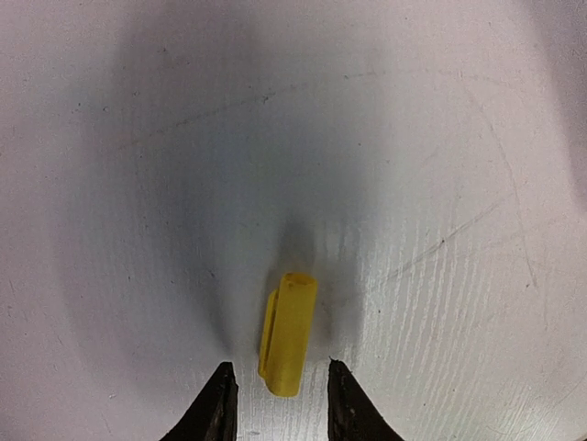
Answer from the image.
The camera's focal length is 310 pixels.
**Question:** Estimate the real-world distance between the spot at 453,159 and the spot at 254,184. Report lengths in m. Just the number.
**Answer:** 0.067

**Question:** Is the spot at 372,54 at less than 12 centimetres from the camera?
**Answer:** yes

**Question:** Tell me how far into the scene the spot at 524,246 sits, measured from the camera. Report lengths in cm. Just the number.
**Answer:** 10.2

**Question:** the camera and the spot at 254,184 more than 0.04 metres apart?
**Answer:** yes

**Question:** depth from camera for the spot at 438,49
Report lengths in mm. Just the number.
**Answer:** 88

